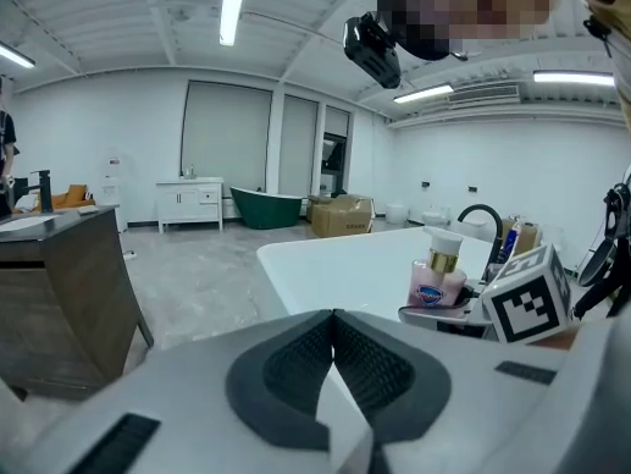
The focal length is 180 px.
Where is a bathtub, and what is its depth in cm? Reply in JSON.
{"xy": [264, 211], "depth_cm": 284.3}
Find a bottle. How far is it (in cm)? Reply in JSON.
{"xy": [437, 282], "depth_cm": 19.8}
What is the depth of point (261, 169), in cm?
340.0
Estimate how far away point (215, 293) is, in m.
1.25
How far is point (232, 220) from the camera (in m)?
3.27
